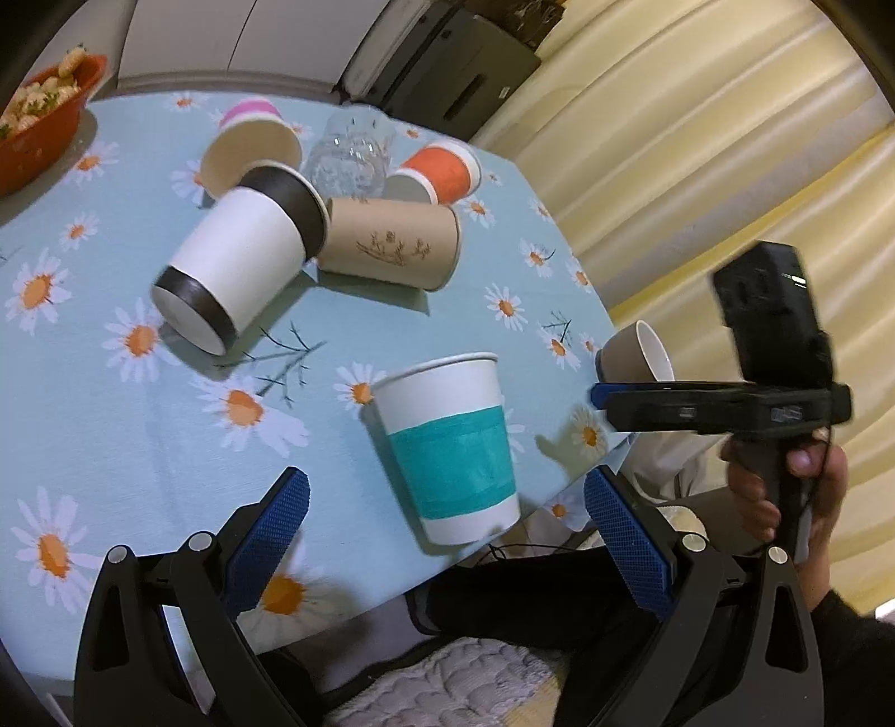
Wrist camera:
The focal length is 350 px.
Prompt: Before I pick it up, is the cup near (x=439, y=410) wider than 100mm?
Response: No

